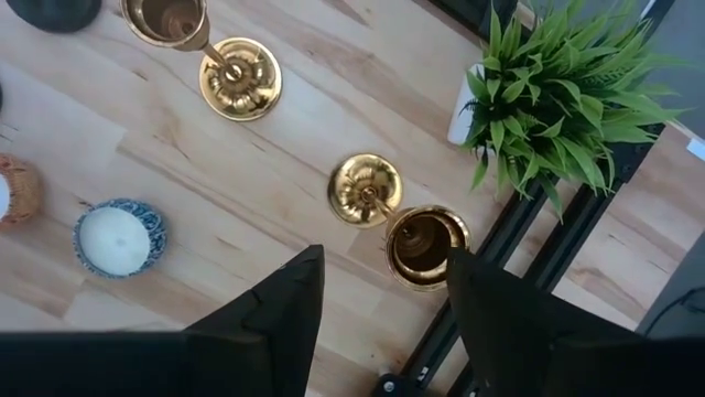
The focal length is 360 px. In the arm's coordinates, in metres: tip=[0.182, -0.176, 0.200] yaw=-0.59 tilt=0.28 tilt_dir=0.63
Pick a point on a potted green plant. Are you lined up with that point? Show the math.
Potted green plant: at (562, 88)
Where the gripper would land: (343, 199)
Gap right in the image ≈ 0.104 m
Gap up in the image ≈ 0.069 m
Image right, in the arm's axes = (cos(yaw), sin(yaw)) = (cos(-0.59), sin(-0.59)) = (0.831, -0.556)
Image up, in the arm's axes = (-sin(yaw), cos(yaw)) = (0.556, 0.831)
Move = gap right × image right + gap up × image up = 0.104 × (0.831, -0.556) + 0.069 × (0.556, 0.831) = (0.125, 0.000) m
Target = tip + move = (0.182, -0.176) + (0.125, 0.000) = (0.307, -0.176) m
Distance to move = √(0.125² + 0.000²) = 0.125 m
Lined up (within 0.02 m)? 0.125 ≥ 0.02, so no
